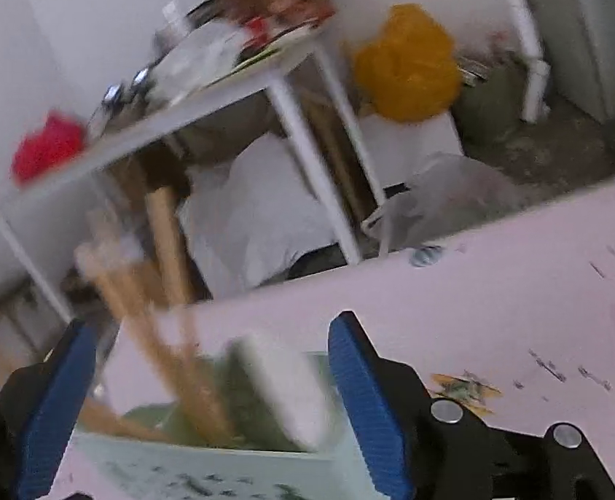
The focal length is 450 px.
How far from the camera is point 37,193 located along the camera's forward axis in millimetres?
1162

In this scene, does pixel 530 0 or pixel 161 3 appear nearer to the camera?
pixel 530 0

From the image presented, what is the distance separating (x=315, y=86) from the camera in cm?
183.5

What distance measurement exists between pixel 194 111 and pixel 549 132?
1.457 m

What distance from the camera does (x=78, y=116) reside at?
7.706 feet

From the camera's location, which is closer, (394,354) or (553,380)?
(553,380)

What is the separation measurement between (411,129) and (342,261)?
22.83 inches

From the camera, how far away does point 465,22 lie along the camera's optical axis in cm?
175.1

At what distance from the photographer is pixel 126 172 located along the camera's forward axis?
1.886m

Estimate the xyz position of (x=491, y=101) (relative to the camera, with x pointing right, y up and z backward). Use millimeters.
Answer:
(763, 562, -1627)

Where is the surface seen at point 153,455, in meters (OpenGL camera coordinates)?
(-0.073, -0.107, -0.202)

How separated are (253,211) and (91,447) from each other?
1.383m

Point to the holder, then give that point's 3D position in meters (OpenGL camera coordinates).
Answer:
(272, 498), at (-0.011, -0.121, -0.195)

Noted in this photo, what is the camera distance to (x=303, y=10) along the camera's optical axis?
1553 millimetres

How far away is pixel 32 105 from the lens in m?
2.052

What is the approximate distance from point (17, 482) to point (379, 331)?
38.9cm

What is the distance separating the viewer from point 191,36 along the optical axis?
3.216 feet

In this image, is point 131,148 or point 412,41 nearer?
point 131,148
